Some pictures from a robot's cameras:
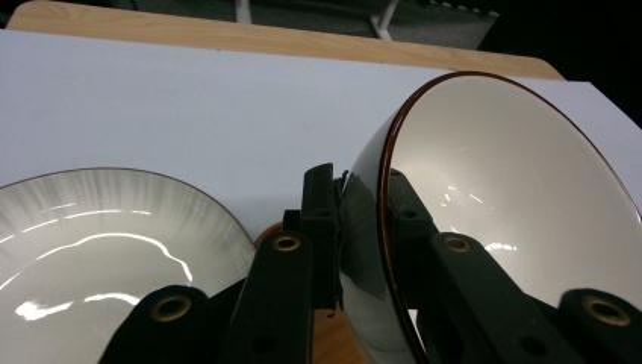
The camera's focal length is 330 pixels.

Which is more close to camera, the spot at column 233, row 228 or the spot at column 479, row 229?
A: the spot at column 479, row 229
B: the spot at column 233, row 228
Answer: A: the spot at column 479, row 229
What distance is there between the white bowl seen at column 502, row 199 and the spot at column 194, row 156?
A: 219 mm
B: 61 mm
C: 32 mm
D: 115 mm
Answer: A: 219 mm
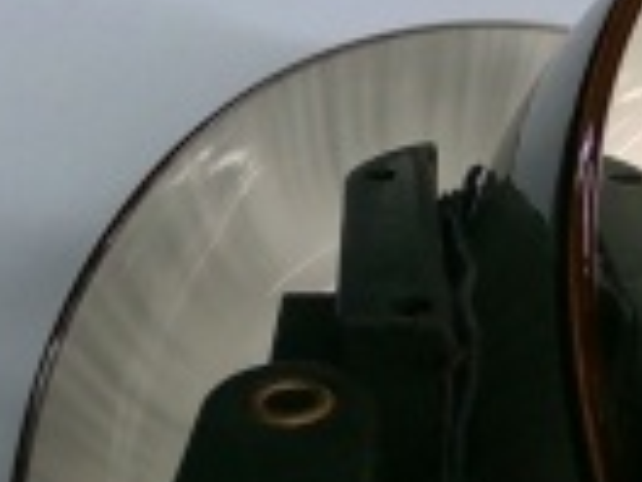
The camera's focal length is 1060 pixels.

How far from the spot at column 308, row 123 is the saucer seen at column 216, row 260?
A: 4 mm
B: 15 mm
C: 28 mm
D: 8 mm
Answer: C: 28 mm
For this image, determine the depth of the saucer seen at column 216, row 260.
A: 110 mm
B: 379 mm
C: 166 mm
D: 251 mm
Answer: C: 166 mm
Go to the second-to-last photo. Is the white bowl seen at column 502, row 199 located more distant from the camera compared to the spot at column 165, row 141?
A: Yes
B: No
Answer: B: No
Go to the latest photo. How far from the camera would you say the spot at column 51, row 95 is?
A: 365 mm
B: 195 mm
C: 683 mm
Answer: B: 195 mm
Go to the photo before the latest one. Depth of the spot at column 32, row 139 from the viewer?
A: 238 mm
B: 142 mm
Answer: A: 238 mm
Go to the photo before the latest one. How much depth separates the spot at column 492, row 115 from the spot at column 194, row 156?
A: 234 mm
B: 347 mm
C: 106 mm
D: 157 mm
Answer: C: 106 mm
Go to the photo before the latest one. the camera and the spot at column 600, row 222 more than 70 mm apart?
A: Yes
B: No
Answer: A: Yes
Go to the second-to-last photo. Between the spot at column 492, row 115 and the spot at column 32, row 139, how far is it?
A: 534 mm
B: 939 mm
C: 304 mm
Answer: C: 304 mm
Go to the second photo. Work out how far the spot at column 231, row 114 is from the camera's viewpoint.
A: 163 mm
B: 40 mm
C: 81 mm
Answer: A: 163 mm
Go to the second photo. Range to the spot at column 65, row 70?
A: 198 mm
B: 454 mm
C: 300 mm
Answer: A: 198 mm
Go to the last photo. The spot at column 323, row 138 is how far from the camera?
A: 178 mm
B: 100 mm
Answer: A: 178 mm
